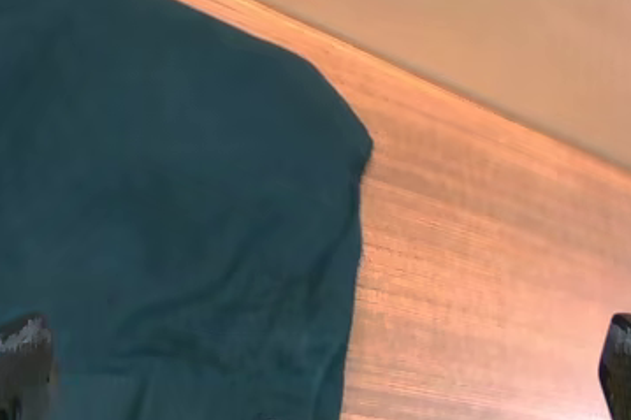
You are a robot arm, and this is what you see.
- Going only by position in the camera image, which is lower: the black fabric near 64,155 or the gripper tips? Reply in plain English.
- In the camera image, the gripper tips appear lower than the black fabric near 64,155.
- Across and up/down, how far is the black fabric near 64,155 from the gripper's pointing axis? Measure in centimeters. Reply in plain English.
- The alignment correction needed for the black fabric near 64,155 in the end effector's frame is 11.8cm to the left and 4.3cm down.
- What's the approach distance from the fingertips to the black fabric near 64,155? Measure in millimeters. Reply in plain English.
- To be level with the black fabric near 64,155, the gripper must still advance 149mm.
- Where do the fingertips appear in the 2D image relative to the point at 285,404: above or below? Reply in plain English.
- The fingertips appear above the point at 285,404 in the 2D image.
